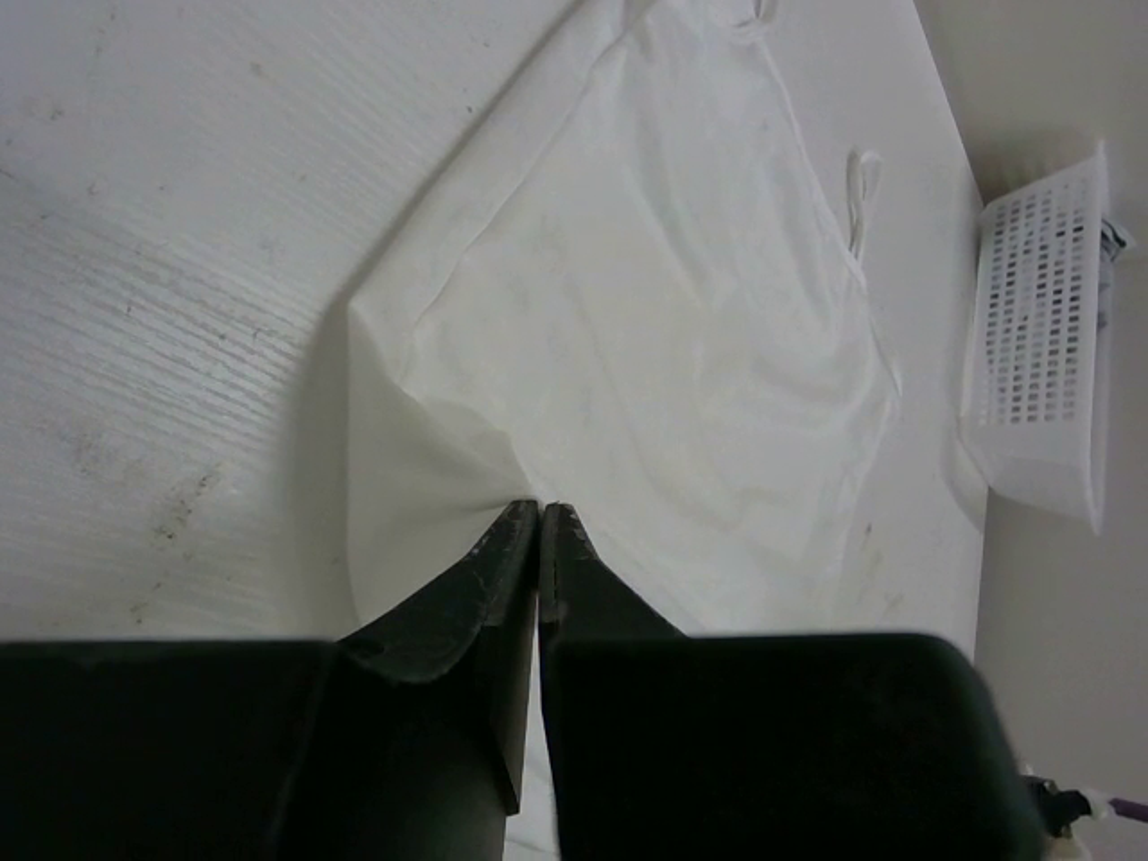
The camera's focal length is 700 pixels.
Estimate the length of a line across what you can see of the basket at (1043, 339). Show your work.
Actual span ≈ 37.7 cm
Edge pixels: (1026, 504), (1065, 133)
Span in the image = √((1065 − 1026)² + (504 − 133)²) = 373 px
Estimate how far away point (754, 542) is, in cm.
35.7
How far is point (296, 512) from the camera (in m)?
0.175
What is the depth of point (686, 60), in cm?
30.5
